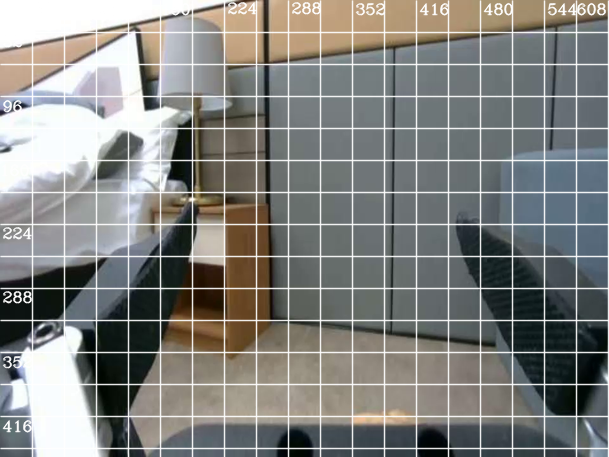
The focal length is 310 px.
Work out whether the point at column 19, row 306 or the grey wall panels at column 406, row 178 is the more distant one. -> The grey wall panels at column 406, row 178
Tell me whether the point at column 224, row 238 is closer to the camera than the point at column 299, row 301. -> Yes
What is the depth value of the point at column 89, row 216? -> Roughly 98.8 cm
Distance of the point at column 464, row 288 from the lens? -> Roughly 120.2 cm
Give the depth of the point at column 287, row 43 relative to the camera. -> Roughly 134.2 cm
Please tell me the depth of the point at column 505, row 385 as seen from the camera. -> Roughly 94.9 cm
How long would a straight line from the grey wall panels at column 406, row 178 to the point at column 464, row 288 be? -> Roughly 39.0 cm
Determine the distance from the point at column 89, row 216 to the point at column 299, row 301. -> Roughly 84.2 cm
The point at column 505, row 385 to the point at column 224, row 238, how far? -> Roughly 97.7 cm
